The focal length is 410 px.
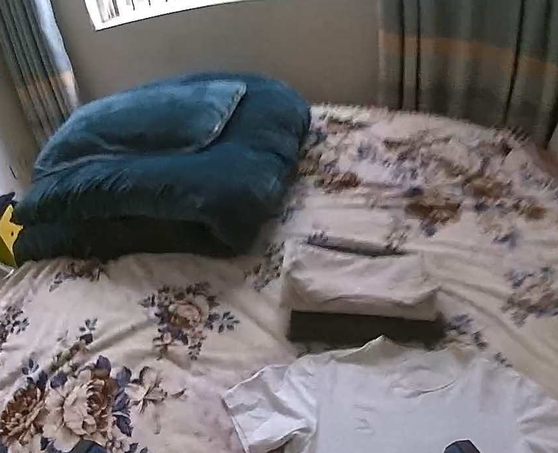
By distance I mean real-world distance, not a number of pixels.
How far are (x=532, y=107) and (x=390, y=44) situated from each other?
2.148ft

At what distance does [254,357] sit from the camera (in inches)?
29.13

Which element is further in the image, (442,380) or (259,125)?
(259,125)

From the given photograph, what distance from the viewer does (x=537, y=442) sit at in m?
0.53

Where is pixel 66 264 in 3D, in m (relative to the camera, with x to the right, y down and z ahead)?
(-0.601, 0.082, 1.022)

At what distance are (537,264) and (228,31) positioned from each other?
1.57 m

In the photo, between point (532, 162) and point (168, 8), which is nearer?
point (532, 162)

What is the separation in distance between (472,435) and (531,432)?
12.2 cm

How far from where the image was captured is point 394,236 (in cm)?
94.7

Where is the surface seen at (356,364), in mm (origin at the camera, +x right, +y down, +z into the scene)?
(147, 256, 711)

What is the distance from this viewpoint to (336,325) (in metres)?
0.74

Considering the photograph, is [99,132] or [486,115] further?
[486,115]

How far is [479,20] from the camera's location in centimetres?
134.4

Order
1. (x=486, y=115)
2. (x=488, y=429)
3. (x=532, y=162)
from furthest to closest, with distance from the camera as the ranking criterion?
(x=486, y=115) → (x=532, y=162) → (x=488, y=429)

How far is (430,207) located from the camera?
101.2 cm

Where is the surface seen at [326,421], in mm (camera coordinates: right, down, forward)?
(84, 329, 621)

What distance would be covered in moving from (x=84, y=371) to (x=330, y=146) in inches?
38.74

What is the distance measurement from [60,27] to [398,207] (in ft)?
6.51

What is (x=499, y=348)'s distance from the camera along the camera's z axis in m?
0.69

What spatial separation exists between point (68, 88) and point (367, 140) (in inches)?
59.86

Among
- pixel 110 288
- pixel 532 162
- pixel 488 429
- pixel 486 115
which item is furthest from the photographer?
pixel 486 115

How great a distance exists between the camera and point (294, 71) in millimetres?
1771

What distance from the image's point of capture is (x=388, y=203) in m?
1.05
